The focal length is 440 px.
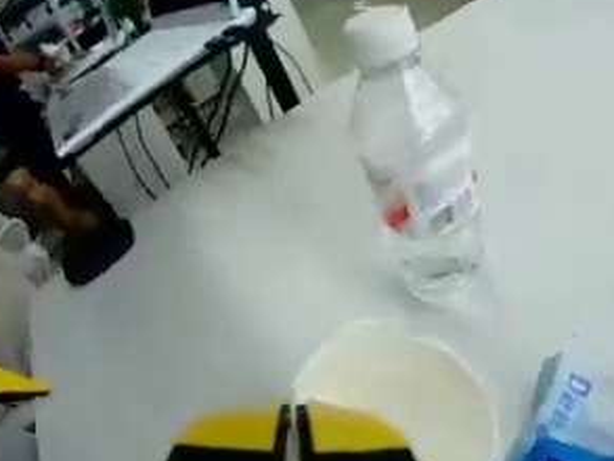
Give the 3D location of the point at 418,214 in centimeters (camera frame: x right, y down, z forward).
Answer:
(5.6, -0.8, 21.8)

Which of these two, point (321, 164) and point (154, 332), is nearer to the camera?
point (154, 332)

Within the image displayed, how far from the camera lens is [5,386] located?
193 millimetres

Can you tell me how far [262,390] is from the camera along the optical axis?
0.897ft

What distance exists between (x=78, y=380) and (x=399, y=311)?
27.9 centimetres

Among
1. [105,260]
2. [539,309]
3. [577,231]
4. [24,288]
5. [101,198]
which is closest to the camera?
[539,309]

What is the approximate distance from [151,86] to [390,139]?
310 mm

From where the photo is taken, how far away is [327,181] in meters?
0.418

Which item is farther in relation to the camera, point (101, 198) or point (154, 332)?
point (101, 198)

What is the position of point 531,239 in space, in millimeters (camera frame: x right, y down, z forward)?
(156, 8, 279)

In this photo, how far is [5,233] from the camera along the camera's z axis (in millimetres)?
1270

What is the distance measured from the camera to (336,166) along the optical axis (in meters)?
0.431

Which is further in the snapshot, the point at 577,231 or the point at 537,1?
the point at 537,1

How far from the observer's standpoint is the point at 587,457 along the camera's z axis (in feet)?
0.451

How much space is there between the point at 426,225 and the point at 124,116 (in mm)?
330

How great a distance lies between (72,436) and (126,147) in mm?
1615

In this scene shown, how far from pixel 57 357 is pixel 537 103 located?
539 millimetres

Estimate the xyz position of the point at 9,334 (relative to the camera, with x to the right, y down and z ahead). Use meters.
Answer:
(-0.498, 0.182, 0.603)

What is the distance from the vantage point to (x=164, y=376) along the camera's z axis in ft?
1.017

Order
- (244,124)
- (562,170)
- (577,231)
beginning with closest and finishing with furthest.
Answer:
(577,231)
(562,170)
(244,124)

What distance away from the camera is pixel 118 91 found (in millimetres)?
443

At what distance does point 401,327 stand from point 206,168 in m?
0.352

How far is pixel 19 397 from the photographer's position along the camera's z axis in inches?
7.81
